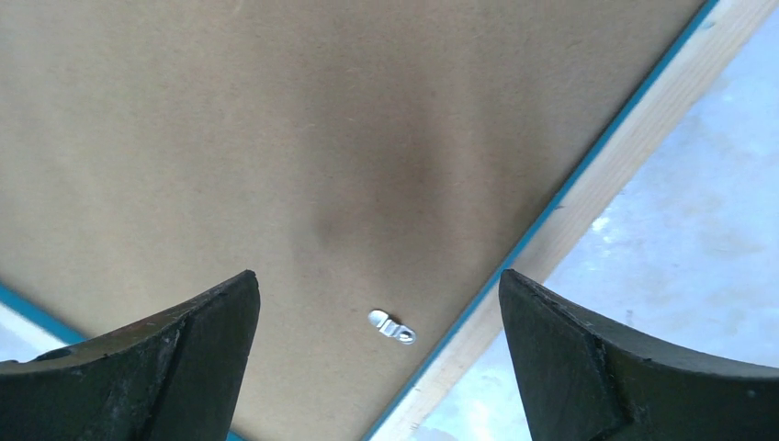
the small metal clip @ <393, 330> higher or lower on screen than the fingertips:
lower
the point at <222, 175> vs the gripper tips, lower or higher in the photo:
higher
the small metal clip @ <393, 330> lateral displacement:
0.6cm to the right
